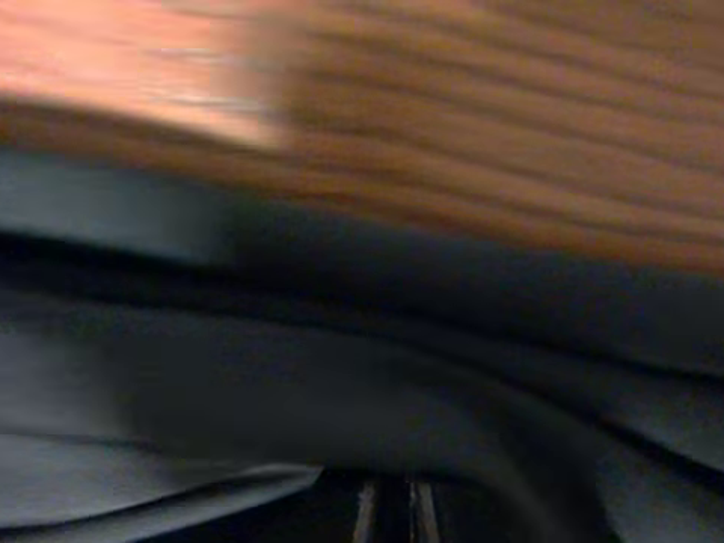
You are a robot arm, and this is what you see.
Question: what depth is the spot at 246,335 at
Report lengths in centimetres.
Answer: 9.8

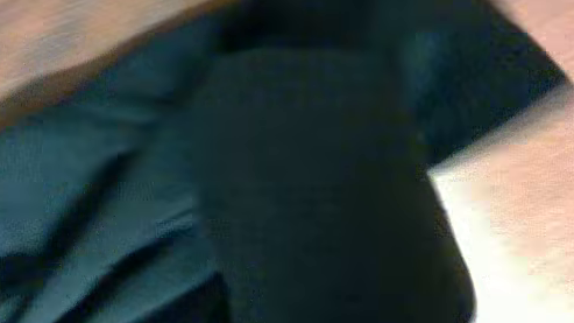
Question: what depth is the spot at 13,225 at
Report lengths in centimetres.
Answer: 13.1

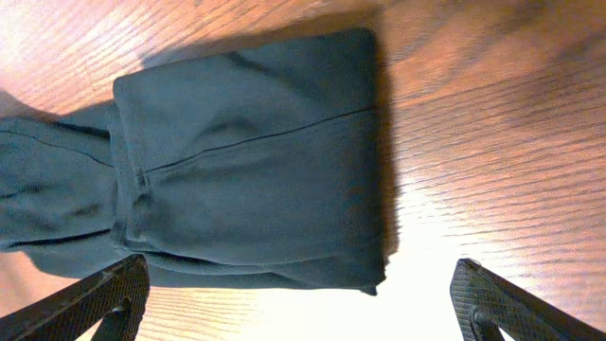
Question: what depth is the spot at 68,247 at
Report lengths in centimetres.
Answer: 31.0

